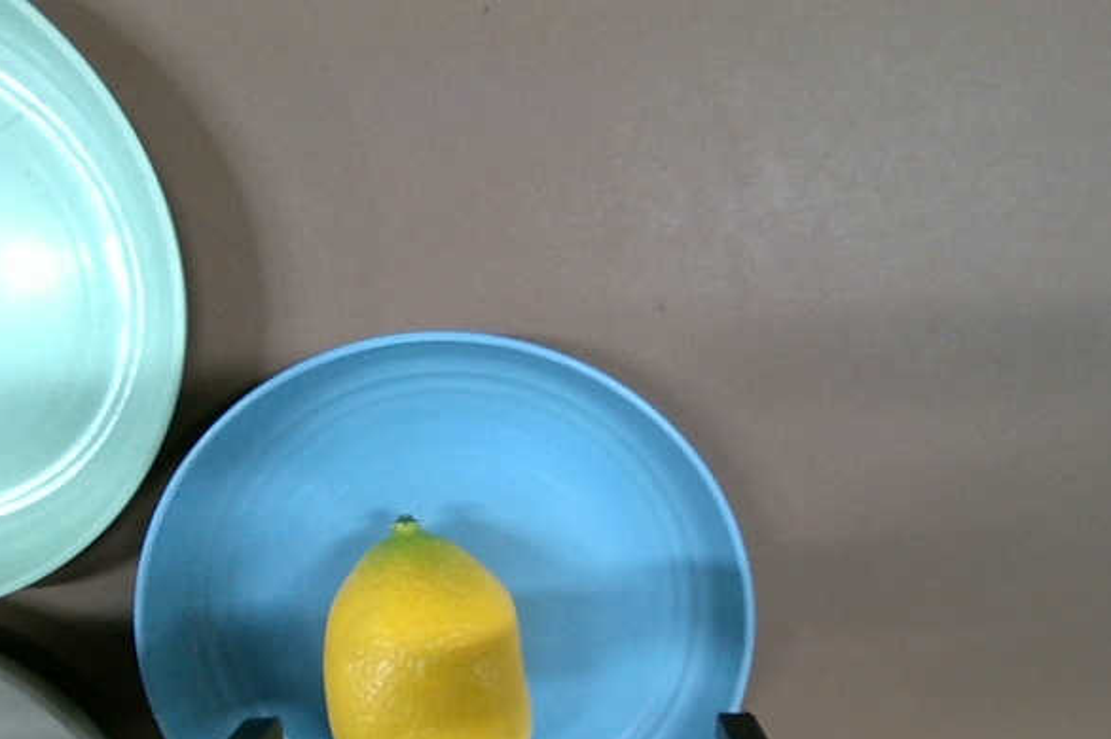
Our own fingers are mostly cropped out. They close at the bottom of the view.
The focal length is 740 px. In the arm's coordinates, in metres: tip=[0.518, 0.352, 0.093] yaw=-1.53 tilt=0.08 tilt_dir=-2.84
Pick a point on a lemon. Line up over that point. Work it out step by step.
Lemon: at (427, 675)
Going straight down, the gripper lands at: (507, 632)
Gap right in the image ≈ -0.021 m
Gap up in the image ≈ -0.005 m
Image right, in the arm's axes = (cos(yaw), sin(yaw)) = (cos(-1.53), sin(-1.53)) = (0.041, -0.999)
Image up, in the arm's axes = (-sin(yaw), cos(yaw)) = (0.999, 0.041)
Move = gap right * image right + gap up * image up = -0.021 * (0.041, -0.999) + (-0.005) * (0.999, 0.041) = (-0.006, 0.021) m
New position = tip + move = (0.518, 0.352) + (-0.006, 0.021) = (0.512, 0.373) m
Length of the move = sqrt((-0.006)^2 + 0.021^2) = 0.022 m
Lined up before the move (within 0.02 m)? 0.022 >= 0.02, so no
